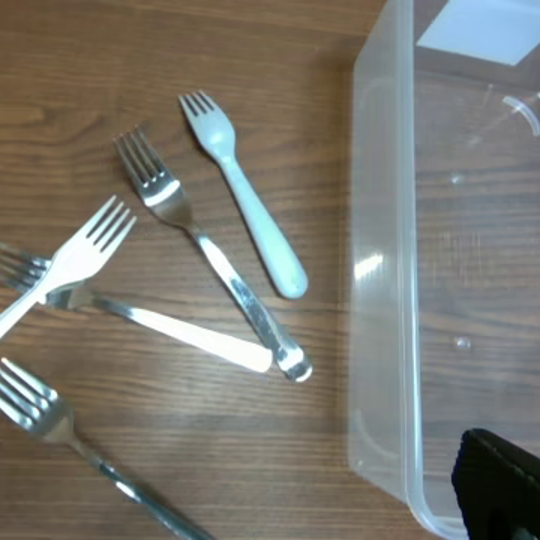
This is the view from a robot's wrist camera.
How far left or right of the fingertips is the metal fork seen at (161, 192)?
Left 1.5 in.
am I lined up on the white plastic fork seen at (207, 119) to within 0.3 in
No.
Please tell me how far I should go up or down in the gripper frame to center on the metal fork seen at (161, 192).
Down 0.8 in.
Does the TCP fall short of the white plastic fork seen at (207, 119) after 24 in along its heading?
No.
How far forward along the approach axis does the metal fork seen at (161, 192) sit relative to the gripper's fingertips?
9.2 in.
